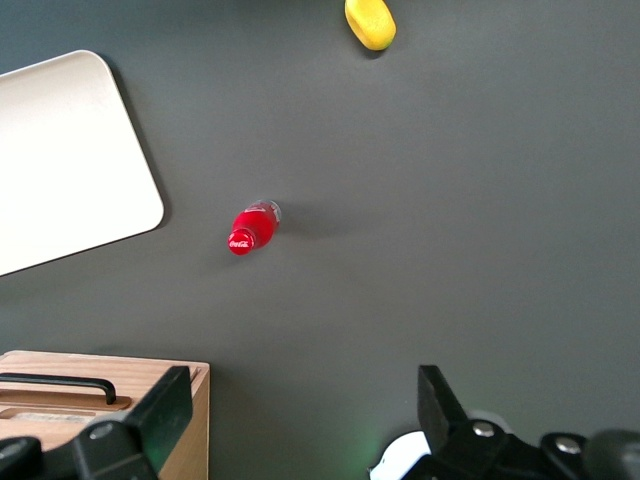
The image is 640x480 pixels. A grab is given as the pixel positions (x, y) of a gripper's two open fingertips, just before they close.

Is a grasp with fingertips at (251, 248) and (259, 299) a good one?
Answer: No

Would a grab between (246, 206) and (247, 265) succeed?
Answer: Yes

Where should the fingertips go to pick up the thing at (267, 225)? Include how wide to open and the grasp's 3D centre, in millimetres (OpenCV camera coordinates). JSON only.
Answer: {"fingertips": [[218, 223], [277, 245]], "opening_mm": 73, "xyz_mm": [-89, -7, 452]}

